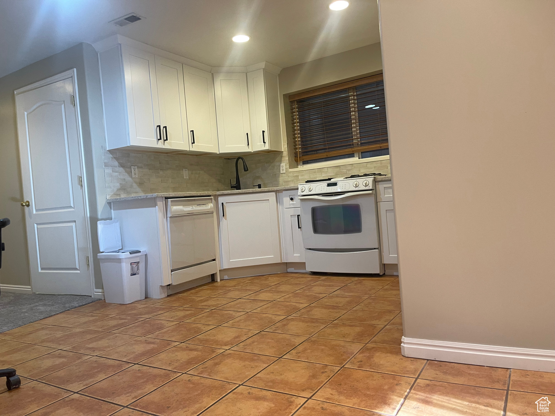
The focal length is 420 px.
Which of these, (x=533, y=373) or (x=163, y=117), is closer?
(x=533, y=373)

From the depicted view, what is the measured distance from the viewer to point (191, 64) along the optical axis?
4082 mm

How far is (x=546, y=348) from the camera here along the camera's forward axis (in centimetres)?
151

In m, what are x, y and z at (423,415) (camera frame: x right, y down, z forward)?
(0.44, 0.63, 1.27)

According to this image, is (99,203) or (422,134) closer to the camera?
(422,134)

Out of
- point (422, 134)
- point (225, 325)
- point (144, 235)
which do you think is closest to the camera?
point (422, 134)

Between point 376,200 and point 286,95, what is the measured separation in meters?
1.80

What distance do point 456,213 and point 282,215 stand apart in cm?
249

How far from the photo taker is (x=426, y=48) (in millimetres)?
1635

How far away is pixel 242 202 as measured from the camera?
3.93m

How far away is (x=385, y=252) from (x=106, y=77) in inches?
110

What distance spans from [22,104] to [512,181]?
4.13 metres

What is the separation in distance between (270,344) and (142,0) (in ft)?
7.88

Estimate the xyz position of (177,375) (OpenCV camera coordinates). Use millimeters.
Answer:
(-416, 694, 1727)

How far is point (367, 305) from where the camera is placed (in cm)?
264

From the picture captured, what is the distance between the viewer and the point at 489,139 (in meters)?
1.56

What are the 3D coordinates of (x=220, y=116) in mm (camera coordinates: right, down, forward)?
(-592, -958, 4363)

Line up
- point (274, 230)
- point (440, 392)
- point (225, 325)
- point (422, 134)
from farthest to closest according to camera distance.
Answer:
point (274, 230), point (225, 325), point (422, 134), point (440, 392)

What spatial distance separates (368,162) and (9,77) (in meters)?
3.61

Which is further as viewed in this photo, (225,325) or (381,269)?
(381,269)

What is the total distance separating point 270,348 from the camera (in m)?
1.98

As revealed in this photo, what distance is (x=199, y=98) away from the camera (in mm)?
4180

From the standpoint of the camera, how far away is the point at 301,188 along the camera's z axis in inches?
151
